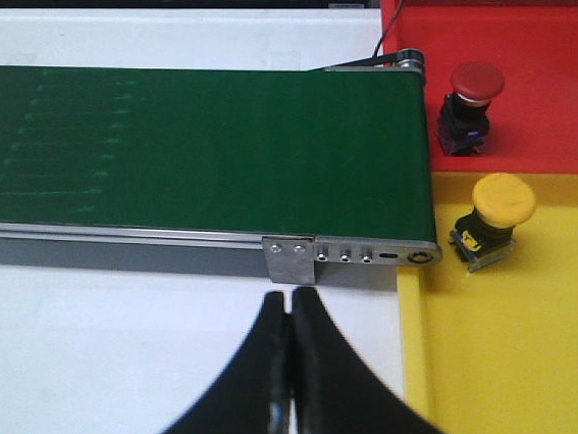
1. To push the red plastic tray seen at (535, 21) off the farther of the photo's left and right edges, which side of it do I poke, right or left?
Right.
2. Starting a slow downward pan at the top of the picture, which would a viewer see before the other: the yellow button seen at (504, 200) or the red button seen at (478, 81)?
The red button.
